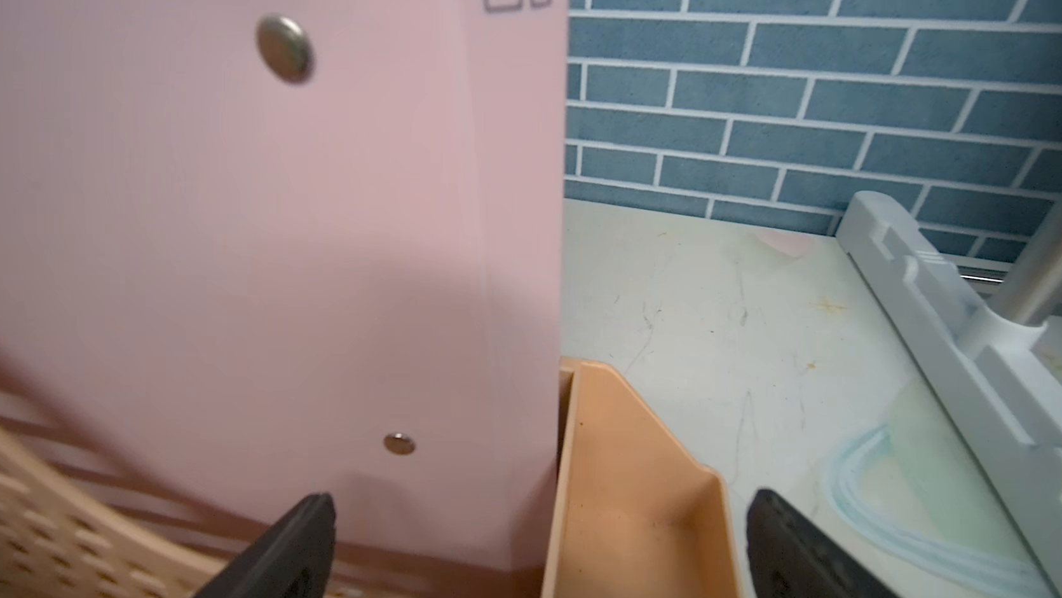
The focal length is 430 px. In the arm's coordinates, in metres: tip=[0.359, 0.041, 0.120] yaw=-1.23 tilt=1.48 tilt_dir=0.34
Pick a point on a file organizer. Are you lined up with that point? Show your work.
File organizer: at (636, 483)
Spot straight below the gripper: (537, 557)
Offset right in the image: about 0.045 m
Offset up in the image: about 0.055 m
Image right, in the arm's axes = (cos(yaw), sin(yaw)) = (cos(-1.23), sin(-1.23)) = (0.334, -0.942)
Image up, in the arm's axes = (-sin(yaw), cos(yaw)) = (0.942, 0.334)
Move = offset right * image right + offset up * image up = 0.045 * (0.334, -0.942) + 0.055 * (0.942, 0.334) = (0.067, -0.024) m
Goal = tip + move = (0.359, 0.041) + (0.067, -0.024) = (0.426, 0.017) m
Length of the move = sqrt(0.067^2 + (-0.024)^2) = 0.071 m
Lined up (within 0.02 m)? 0.071 >= 0.02, so no
